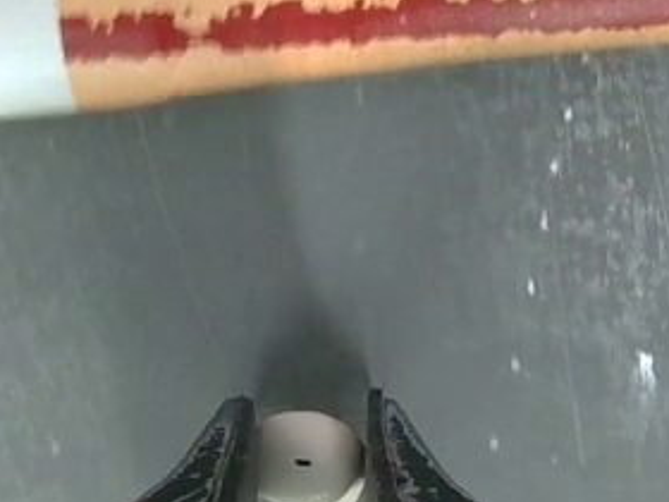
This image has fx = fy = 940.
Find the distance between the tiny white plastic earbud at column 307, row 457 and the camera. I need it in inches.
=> 5.6 in
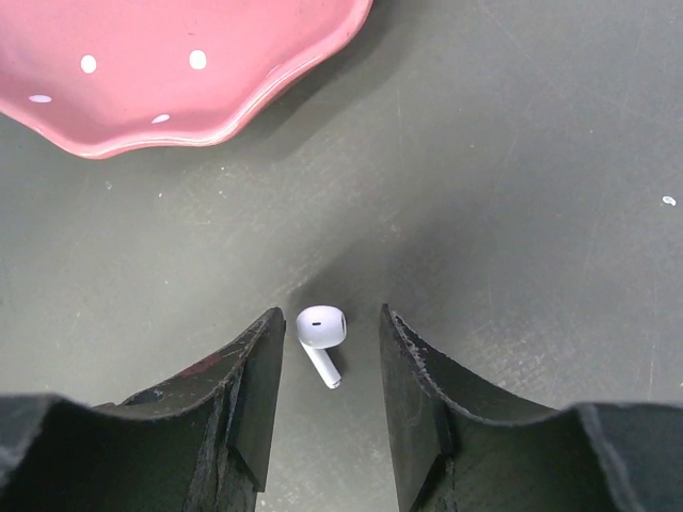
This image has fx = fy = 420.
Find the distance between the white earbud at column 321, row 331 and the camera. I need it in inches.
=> 5.8 in
